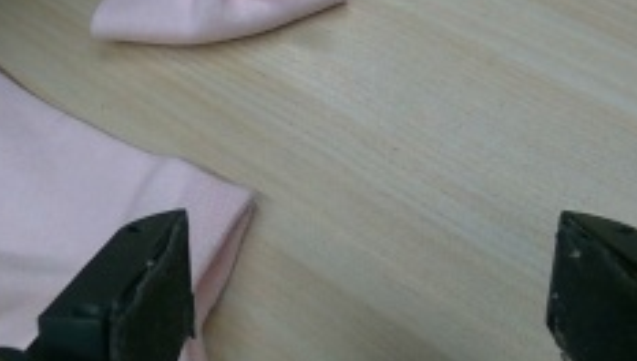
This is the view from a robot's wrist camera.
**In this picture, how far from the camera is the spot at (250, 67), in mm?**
185 mm

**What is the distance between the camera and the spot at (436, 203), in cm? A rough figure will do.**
16 cm

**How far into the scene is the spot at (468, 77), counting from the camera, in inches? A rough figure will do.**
7 in

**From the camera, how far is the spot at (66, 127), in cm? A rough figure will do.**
19 cm

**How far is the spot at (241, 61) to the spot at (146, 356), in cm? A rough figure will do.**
13 cm

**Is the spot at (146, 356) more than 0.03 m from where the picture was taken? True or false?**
true

